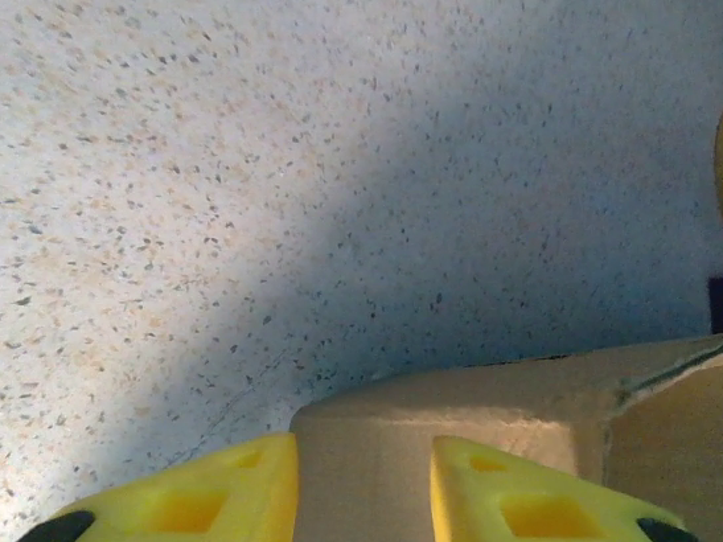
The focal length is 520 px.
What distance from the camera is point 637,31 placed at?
1.177ft

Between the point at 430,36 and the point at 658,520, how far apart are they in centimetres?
25.8

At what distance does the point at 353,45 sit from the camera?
247 millimetres

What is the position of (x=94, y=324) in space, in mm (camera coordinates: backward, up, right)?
(-193, -20, -101)

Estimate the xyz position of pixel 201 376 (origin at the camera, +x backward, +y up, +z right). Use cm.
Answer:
(-21.2, -4.4, -6.6)

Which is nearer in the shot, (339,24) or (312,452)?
(312,452)

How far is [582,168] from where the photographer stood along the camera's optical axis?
330 mm

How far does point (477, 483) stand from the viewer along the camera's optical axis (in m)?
0.071

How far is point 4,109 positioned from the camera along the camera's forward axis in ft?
0.586

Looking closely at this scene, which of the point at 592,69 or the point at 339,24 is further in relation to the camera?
the point at 592,69

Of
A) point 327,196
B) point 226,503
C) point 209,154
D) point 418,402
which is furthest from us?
point 327,196

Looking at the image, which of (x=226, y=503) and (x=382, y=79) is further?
(x=382, y=79)

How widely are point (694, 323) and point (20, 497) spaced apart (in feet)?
1.433

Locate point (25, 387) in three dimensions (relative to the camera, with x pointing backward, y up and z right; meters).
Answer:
(-0.181, -0.042, -0.121)

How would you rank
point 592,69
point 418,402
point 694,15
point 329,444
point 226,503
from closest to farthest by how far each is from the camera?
point 226,503 → point 418,402 → point 329,444 → point 592,69 → point 694,15

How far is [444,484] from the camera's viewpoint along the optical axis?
0.079 m

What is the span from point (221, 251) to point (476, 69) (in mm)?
175

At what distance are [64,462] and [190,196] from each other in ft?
0.366

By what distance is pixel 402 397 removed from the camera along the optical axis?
0.594ft

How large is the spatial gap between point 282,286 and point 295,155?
0.059 metres

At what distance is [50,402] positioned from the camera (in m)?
0.185

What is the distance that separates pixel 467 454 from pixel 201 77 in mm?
190

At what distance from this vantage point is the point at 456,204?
0.279 meters
